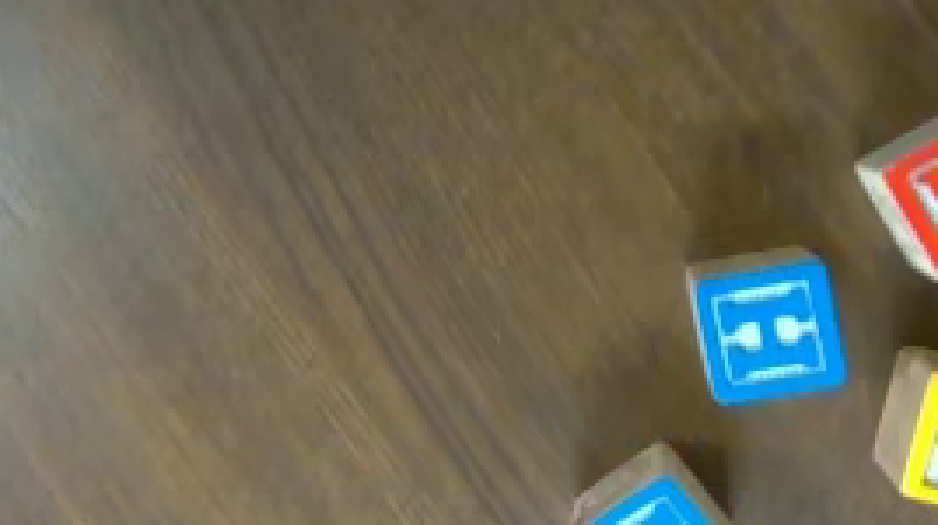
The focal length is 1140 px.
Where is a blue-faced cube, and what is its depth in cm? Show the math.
Position in the image: (764, 306)
Opposite edges: (755, 257), (781, 398)
Size in the image = √((781 - 755)² + (398 - 257)²) = 143 px
Physical size ≈ 3.4 cm
Depth = focal length · physical size / size in the image = 1140 · 3.4 / 143 = 27.1 cm
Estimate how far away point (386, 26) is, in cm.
30.7
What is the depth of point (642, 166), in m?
0.296
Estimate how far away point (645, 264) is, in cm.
29.8
